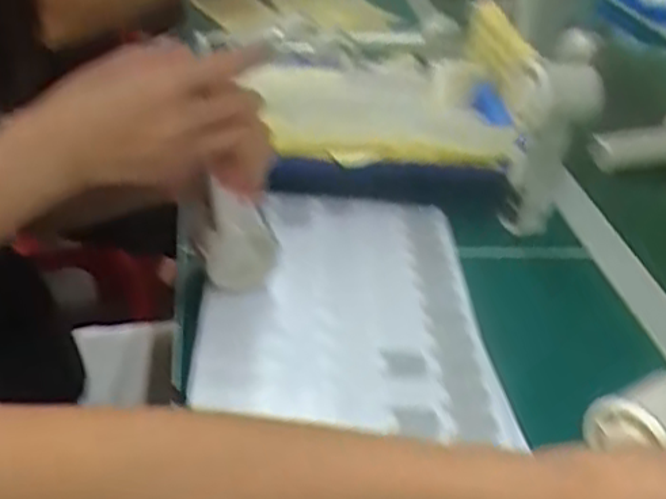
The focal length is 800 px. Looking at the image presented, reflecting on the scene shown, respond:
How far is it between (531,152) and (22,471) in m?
0.513

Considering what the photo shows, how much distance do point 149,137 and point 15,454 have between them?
0.218 meters

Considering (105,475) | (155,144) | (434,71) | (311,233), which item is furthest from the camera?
(434,71)

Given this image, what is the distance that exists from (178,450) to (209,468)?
0.042ft

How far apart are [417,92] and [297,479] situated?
2.325ft

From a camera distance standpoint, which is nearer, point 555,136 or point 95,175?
point 95,175

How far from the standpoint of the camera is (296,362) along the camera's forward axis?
530 mm

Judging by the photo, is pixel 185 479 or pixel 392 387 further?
pixel 392 387

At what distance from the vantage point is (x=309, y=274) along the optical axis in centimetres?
62.0

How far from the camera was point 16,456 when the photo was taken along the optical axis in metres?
0.265

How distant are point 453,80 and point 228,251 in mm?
452

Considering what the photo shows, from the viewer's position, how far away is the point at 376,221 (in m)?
0.700

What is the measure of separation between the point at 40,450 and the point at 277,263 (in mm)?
352

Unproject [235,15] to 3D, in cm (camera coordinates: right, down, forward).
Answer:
(-12.0, -28.8, 99.5)

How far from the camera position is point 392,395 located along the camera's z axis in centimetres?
52.4

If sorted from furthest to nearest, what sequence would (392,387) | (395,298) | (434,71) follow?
(434,71), (395,298), (392,387)

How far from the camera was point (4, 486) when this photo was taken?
0.263 meters

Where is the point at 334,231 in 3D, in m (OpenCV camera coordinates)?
(0.001, -0.016, 0.692)

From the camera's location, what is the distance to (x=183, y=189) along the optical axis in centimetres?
55.1

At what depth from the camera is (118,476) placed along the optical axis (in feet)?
0.888

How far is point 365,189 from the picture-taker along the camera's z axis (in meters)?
0.748

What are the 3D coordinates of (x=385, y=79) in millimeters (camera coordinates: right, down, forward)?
(60, -194, 916)

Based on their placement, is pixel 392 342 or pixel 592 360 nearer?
pixel 392 342
